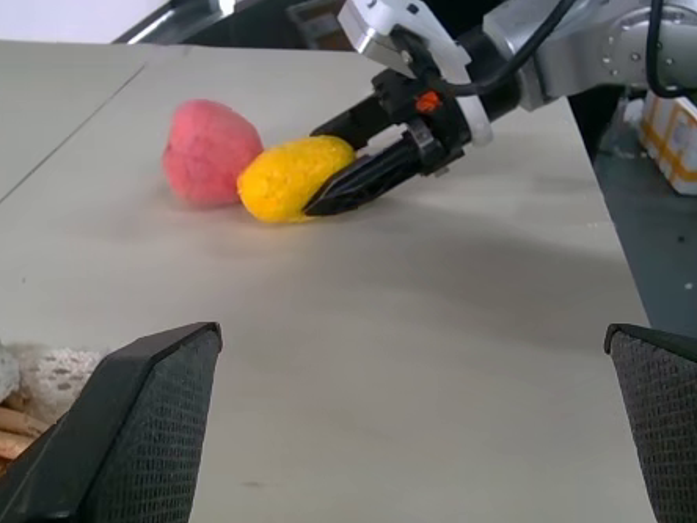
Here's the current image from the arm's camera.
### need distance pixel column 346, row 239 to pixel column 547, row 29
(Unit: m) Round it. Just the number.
0.15

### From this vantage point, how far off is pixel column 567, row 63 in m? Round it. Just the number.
0.33

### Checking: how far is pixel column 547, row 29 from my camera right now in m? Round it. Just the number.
0.31

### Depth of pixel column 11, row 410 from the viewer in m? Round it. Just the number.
0.14

